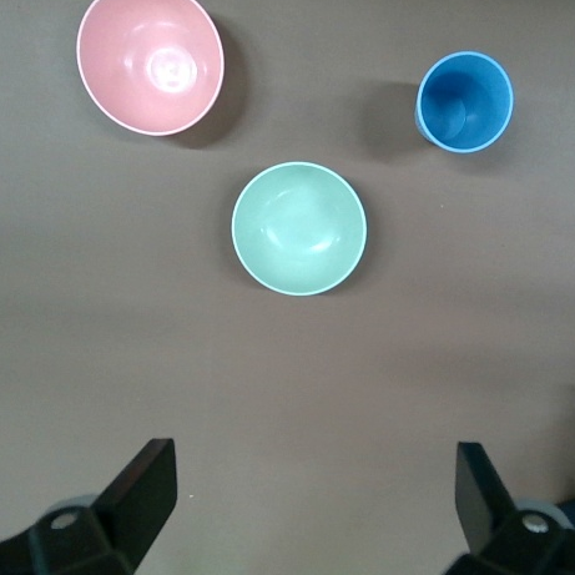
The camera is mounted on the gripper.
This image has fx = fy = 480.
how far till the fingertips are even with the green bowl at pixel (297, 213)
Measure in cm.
about 38.1 centimetres
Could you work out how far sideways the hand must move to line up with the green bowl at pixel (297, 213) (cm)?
left: 4.6 centimetres
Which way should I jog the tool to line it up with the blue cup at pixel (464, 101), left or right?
right
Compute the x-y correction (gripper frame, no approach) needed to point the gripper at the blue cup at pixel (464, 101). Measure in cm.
right: 13.3 centimetres, up: 20.4 centimetres
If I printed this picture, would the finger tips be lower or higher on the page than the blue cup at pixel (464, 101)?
lower
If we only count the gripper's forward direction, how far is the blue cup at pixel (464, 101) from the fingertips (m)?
about 0.368 metres
